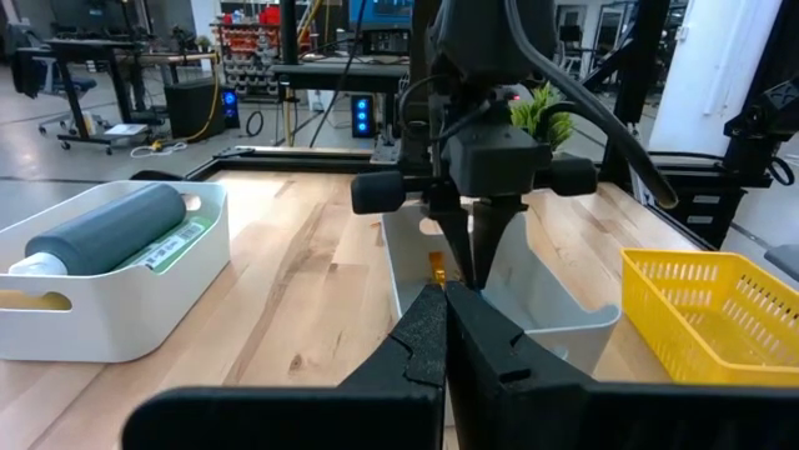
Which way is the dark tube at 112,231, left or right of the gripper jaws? left
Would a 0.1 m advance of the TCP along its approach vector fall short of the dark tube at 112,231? Yes
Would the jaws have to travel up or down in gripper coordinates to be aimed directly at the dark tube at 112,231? Down
